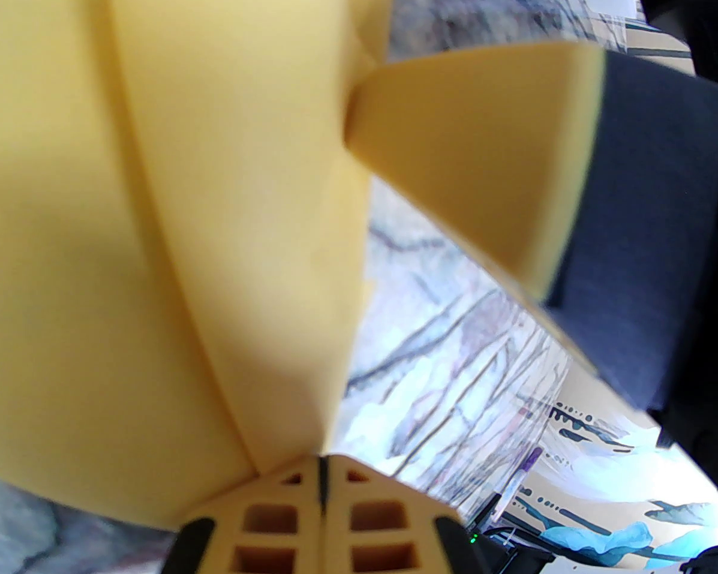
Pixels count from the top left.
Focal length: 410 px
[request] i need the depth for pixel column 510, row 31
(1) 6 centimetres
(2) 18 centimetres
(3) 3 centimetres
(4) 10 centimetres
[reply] 4
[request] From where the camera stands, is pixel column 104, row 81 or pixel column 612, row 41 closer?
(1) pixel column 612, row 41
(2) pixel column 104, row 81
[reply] 2
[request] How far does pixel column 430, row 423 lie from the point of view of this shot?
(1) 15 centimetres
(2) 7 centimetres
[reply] 1
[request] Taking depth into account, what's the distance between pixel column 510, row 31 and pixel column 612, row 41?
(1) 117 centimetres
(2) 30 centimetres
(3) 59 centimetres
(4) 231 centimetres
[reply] 2
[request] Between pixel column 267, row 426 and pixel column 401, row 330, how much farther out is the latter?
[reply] 3 centimetres
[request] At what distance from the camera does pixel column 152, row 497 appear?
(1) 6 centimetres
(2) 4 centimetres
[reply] 1
